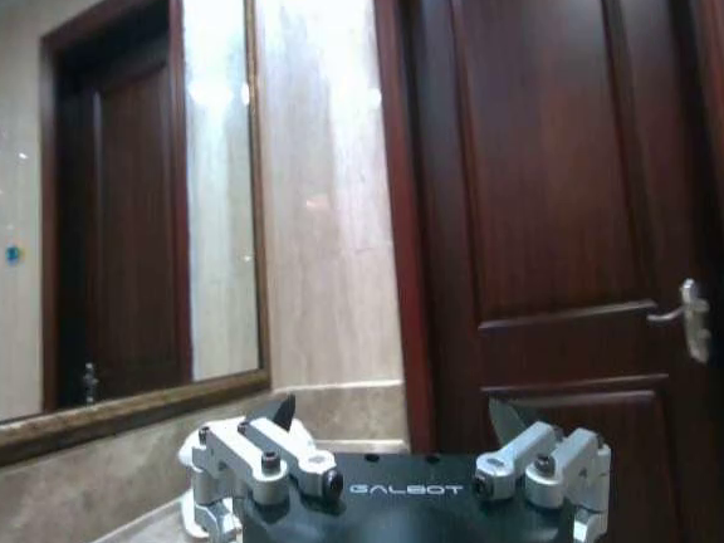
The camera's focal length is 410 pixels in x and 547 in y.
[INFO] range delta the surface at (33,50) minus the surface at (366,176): 56 cm
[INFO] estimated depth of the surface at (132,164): 167 cm
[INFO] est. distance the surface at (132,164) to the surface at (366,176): 105 cm
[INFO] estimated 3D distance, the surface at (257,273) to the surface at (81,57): 123 cm
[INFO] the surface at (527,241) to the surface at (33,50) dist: 206 cm
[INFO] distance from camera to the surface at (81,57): 172 cm
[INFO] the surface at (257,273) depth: 117 cm
